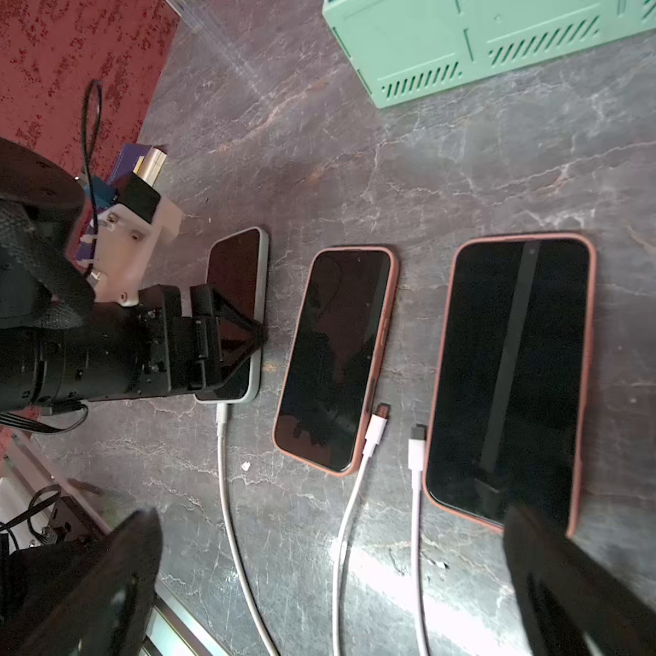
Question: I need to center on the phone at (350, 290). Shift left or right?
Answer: Right.

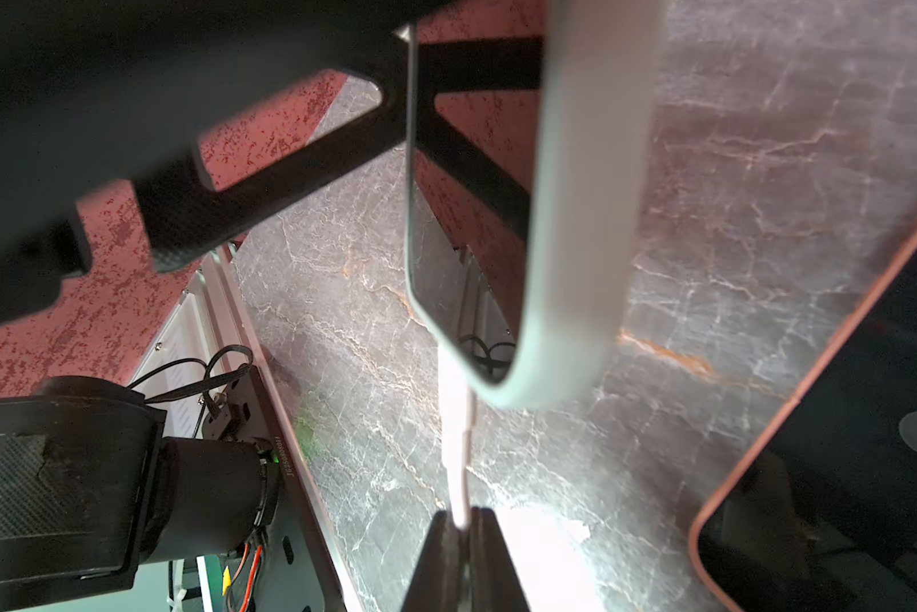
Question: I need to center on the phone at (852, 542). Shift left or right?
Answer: Right.

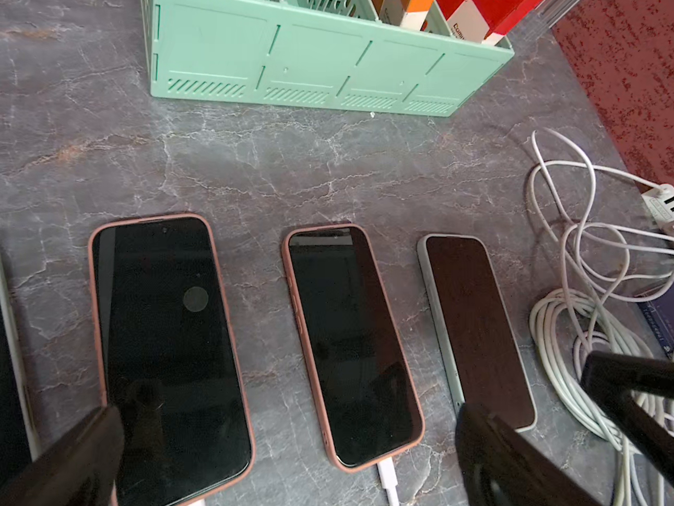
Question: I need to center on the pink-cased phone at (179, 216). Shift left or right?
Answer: Left.

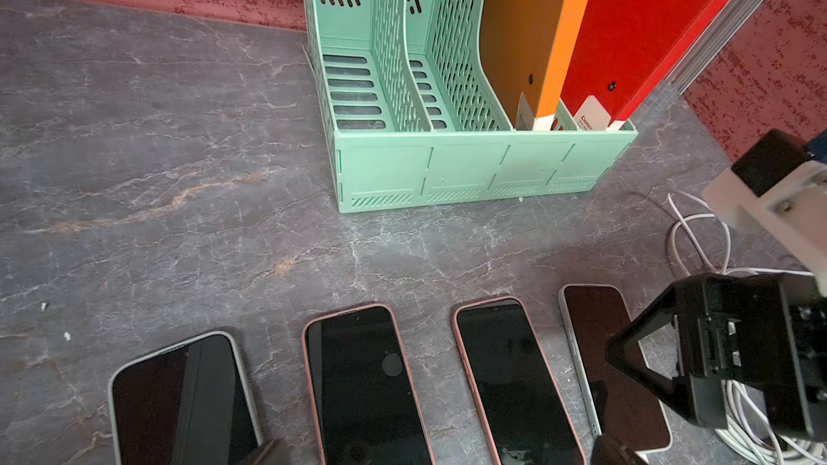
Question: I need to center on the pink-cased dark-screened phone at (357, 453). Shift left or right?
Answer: Left.

